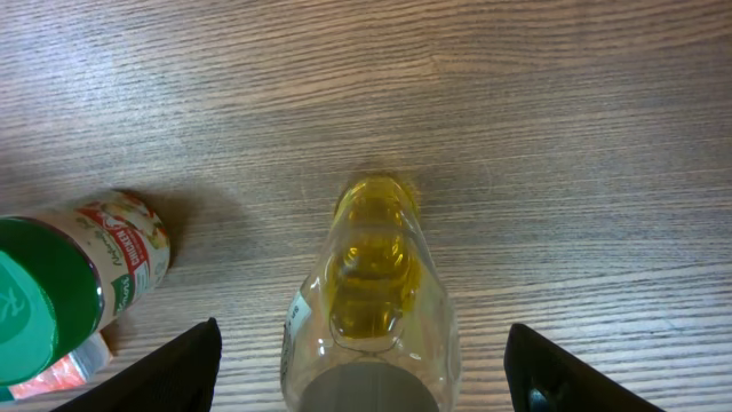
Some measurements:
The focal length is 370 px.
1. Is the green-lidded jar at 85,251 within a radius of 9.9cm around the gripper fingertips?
No.
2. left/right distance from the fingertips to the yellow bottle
Right 0.2cm.
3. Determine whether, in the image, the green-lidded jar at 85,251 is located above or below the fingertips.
Above.
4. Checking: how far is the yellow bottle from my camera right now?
Approx. 7.4cm.
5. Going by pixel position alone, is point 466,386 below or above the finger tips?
Below.
